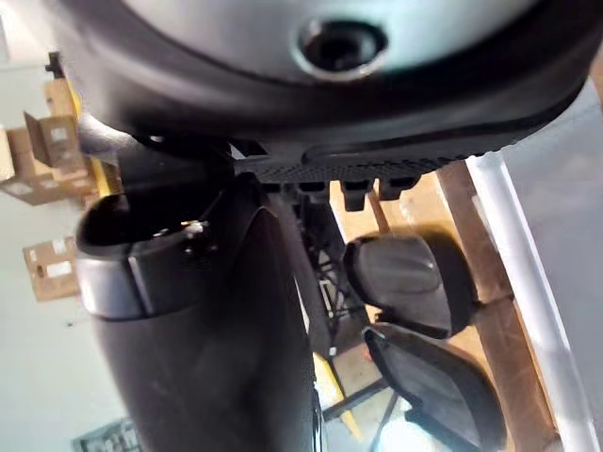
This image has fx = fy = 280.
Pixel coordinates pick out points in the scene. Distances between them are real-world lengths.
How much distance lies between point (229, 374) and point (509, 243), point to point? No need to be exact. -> roughly 312 millimeters
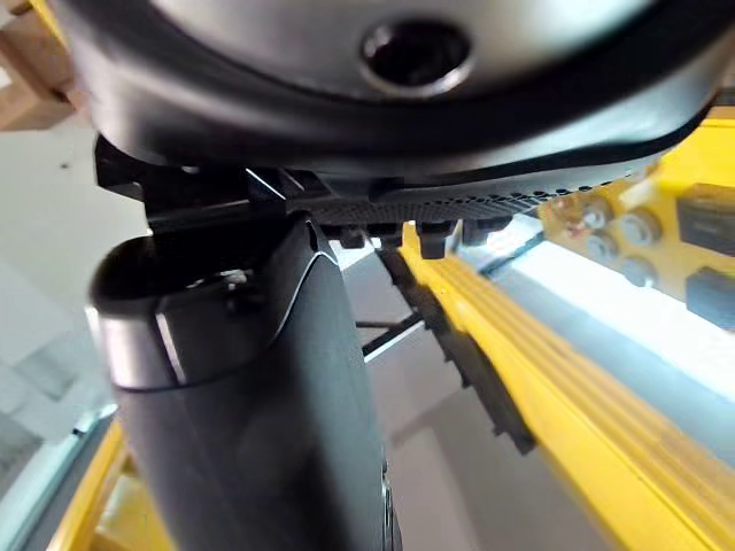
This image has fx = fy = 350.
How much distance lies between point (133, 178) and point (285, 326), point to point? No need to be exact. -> roughly 44 millimeters
